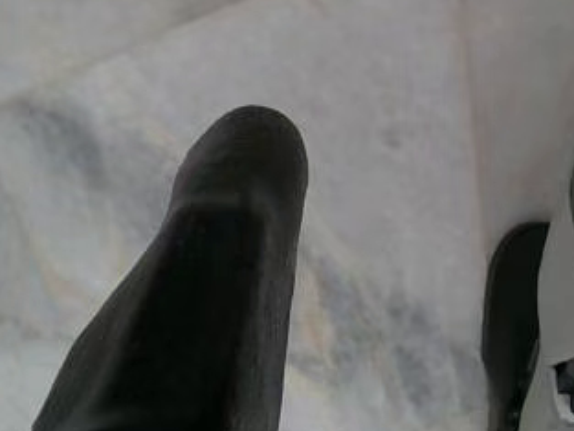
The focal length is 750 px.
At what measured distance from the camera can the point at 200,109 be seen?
562mm

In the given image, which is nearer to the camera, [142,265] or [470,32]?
[142,265]

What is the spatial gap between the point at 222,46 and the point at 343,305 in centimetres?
20.9

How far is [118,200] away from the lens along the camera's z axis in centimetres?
57.9

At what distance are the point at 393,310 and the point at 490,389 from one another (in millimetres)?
87

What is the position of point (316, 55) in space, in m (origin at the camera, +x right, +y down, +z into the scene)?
(0.021, -0.116, 0.541)

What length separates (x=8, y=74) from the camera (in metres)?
0.587

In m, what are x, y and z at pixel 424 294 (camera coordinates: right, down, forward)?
(0.099, 0.057, 0.542)

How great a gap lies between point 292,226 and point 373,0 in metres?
0.467

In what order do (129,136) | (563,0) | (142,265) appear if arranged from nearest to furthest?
(142,265) < (563,0) < (129,136)

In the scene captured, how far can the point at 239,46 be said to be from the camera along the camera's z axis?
0.552m

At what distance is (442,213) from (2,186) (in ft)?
1.081

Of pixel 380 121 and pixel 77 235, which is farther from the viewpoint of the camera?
pixel 77 235

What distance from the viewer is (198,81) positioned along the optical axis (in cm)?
56.0

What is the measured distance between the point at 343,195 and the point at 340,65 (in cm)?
9.5

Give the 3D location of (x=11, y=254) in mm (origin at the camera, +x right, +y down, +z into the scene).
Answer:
(-203, 27, 596)

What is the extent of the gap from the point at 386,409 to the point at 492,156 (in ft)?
0.649

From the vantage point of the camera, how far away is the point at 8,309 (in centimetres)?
59.9

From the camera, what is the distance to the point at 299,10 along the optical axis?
1.775 feet

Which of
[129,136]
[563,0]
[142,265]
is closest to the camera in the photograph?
[142,265]

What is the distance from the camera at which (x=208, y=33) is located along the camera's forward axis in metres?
0.556

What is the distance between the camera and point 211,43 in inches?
21.88

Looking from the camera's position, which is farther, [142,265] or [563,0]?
[563,0]
